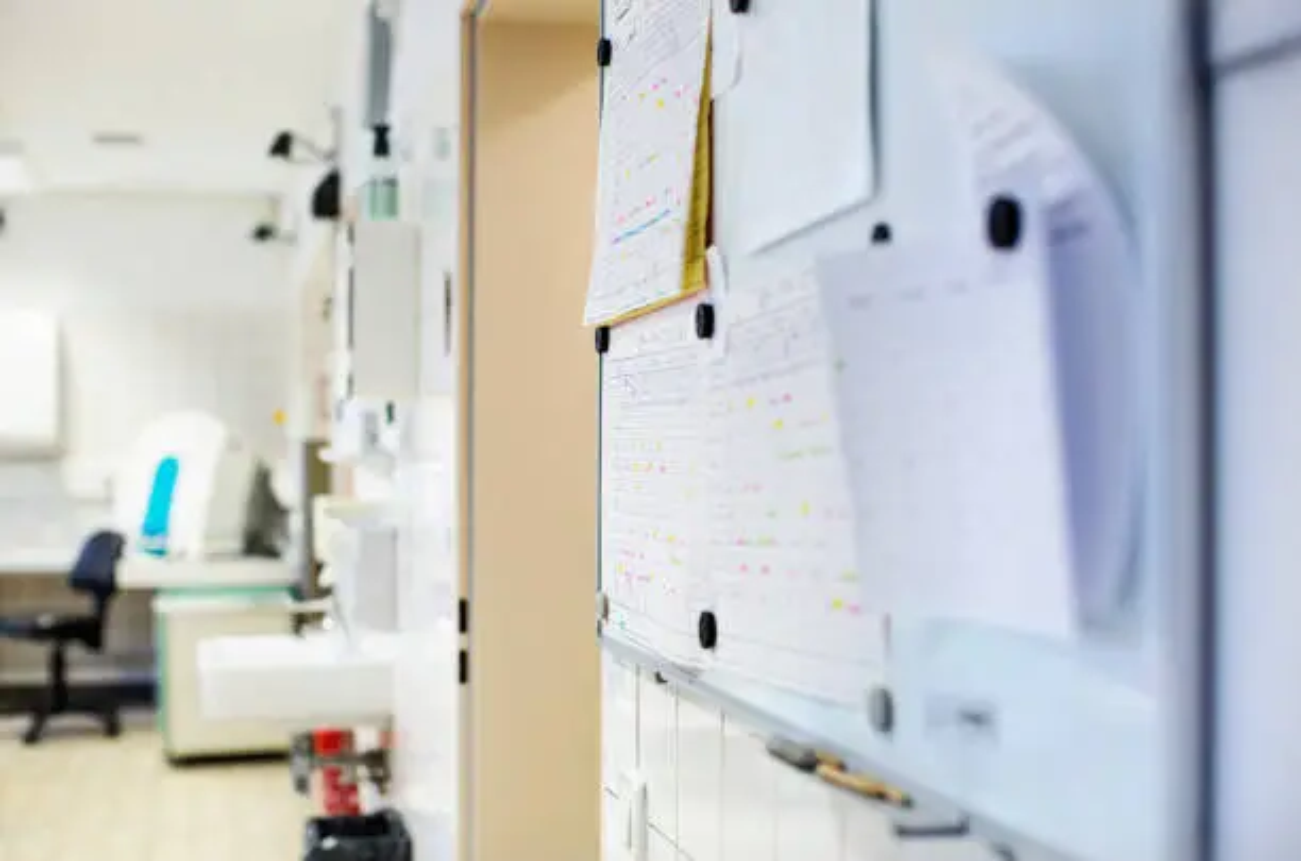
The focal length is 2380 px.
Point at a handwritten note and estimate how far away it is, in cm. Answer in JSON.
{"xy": [781, 500], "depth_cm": 170.4}
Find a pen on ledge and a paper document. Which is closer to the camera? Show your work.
Pen on ledge: at (836, 772), depth ≈ 161.5 cm
Paper document: at (1074, 313), depth ≈ 134.6 cm
Depths: 134.6 < 161.5
Closer to the camera: paper document
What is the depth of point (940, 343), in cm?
143.8
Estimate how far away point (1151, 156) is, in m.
1.30
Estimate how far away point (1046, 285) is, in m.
1.34
